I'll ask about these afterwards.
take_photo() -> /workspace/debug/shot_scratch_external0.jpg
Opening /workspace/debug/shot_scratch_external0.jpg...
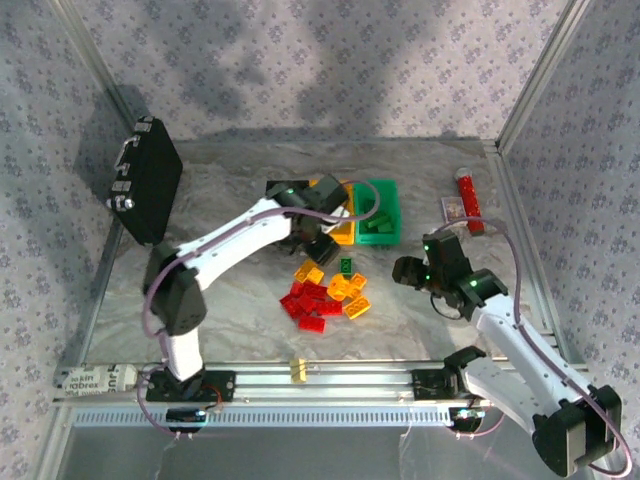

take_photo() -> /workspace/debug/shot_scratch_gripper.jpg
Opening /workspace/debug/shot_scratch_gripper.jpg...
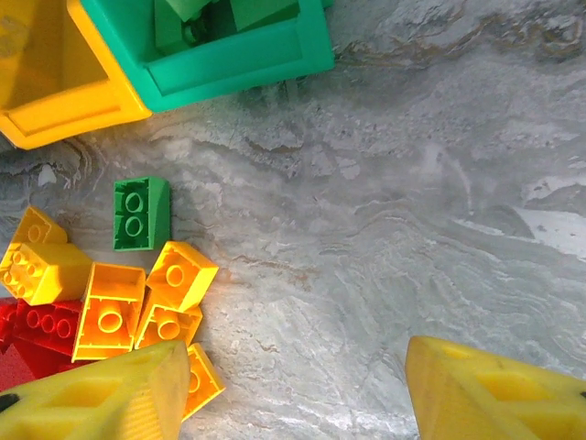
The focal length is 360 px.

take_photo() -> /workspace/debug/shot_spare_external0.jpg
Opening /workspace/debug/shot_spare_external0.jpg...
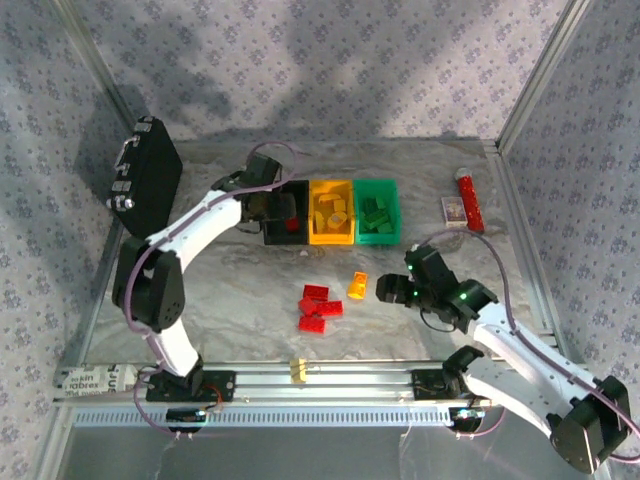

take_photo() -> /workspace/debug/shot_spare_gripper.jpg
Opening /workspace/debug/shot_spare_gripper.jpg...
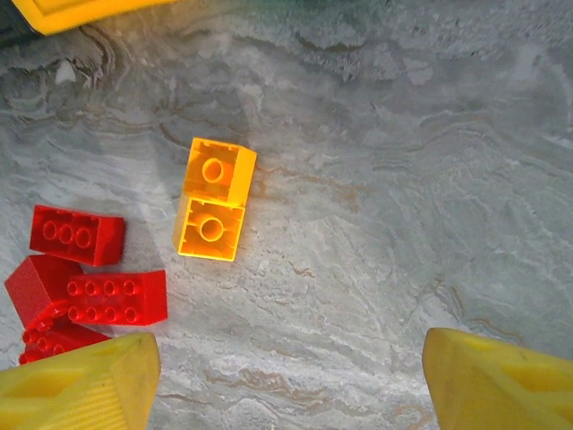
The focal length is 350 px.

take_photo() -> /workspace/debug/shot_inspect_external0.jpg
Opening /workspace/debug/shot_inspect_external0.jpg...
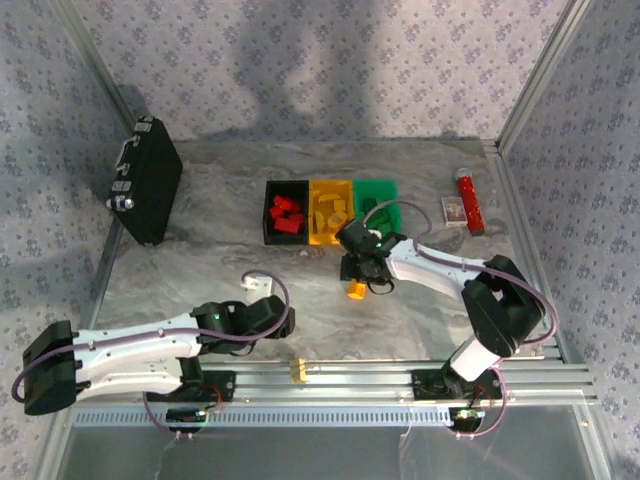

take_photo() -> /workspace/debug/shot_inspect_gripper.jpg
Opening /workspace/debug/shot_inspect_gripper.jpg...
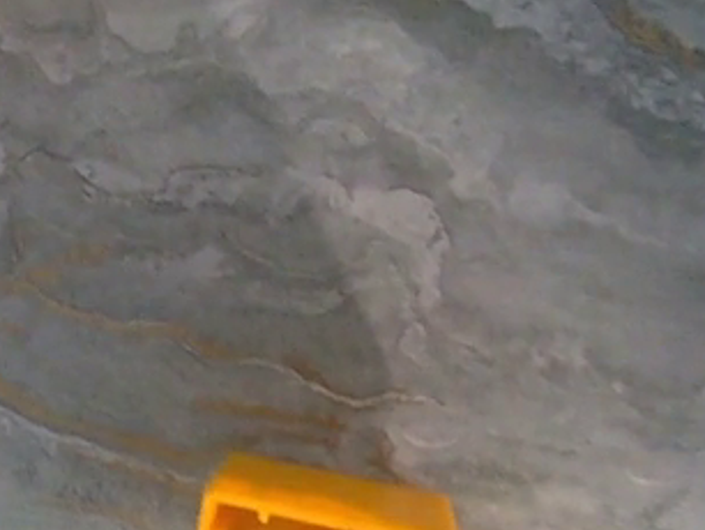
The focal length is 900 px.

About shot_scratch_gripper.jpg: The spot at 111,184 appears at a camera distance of 27.4 cm.
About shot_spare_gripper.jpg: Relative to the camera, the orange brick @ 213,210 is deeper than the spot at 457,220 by 2.9 cm.
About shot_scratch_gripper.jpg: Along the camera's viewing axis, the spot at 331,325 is 20.7 cm out.
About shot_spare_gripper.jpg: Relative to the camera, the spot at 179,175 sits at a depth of 22.5 cm.
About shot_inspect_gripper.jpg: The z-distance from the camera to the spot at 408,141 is 12.7 cm.
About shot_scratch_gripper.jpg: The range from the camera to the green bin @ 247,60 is 19.7 cm.
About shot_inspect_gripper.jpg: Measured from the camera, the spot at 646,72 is 12.6 cm away.
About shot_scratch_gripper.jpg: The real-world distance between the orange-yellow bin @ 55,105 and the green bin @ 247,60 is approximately 14.1 cm.
